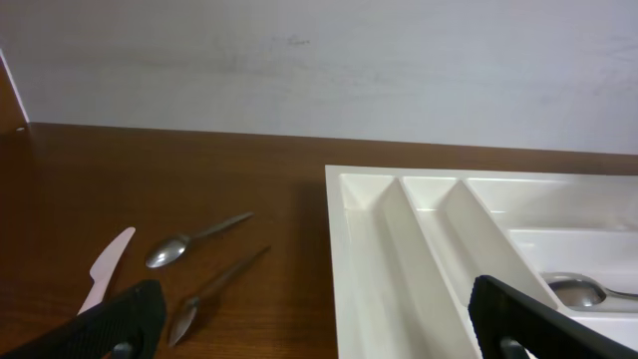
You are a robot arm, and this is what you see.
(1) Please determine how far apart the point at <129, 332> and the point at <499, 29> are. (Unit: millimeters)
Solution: The Euclidean distance from the point at <129, 332> to the point at <499, 29> measures 628 mm.
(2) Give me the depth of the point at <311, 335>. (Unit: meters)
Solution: The point at <311, 335> sits 0.269 m from the camera.
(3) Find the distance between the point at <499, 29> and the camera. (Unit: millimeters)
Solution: The camera is separated from the point at <499, 29> by 523 mm.
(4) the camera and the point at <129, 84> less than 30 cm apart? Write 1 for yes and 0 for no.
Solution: 0
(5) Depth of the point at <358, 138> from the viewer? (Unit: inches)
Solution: Along the camera's viewing axis, the point at <358, 138> is 24.4 in out.
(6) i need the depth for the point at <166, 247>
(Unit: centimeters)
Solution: The camera sees the point at <166, 247> at a depth of 32.7 cm.
